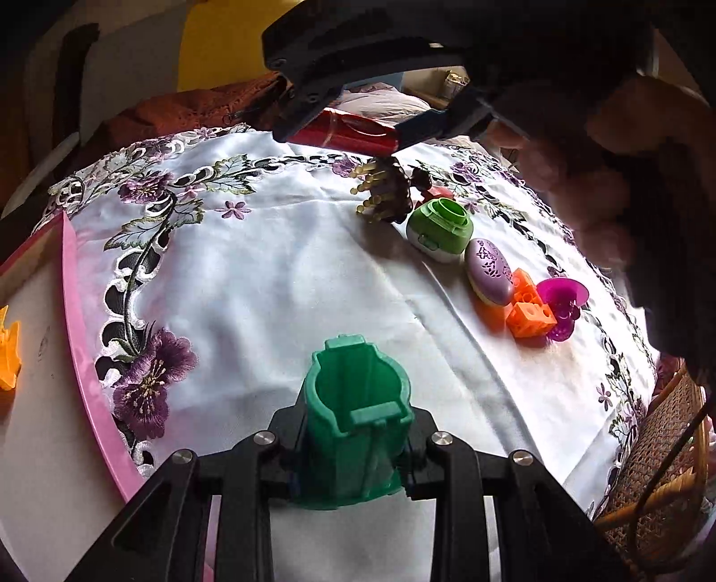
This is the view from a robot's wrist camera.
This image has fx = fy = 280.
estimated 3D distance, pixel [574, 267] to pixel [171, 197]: 50 centimetres
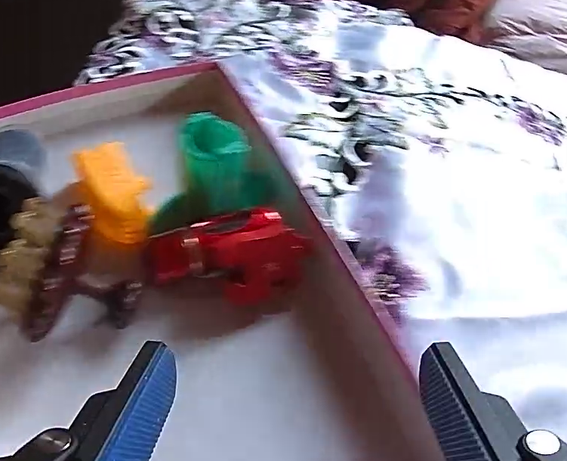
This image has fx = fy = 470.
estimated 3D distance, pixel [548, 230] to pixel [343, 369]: 20 centimetres
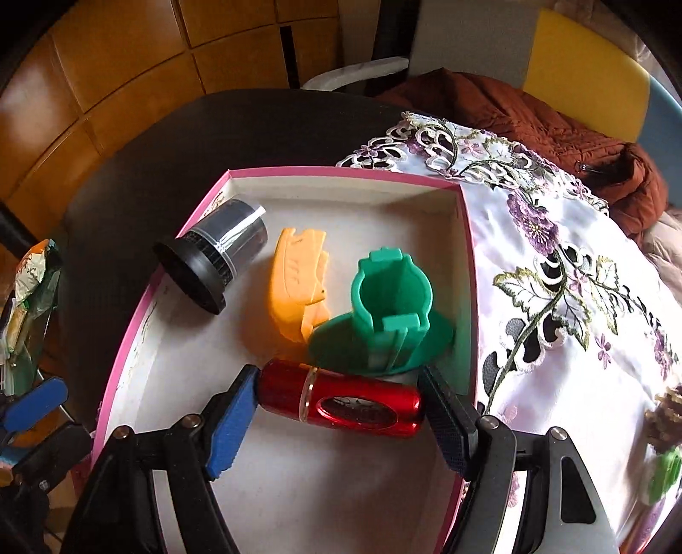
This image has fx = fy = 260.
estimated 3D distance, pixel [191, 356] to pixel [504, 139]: 36 centimetres
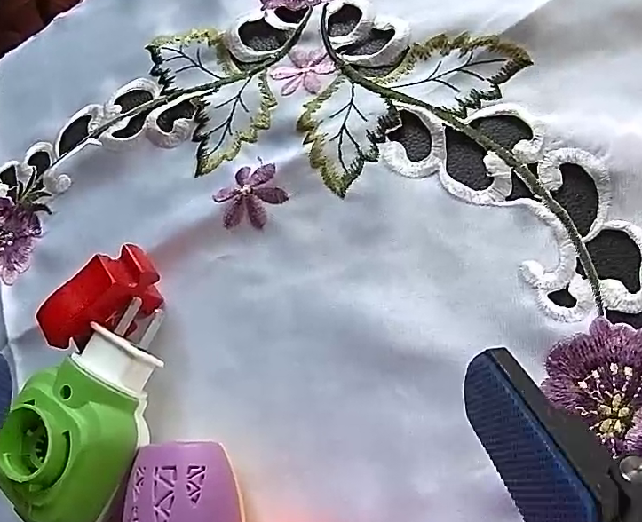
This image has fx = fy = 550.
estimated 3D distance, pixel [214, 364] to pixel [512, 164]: 12 centimetres
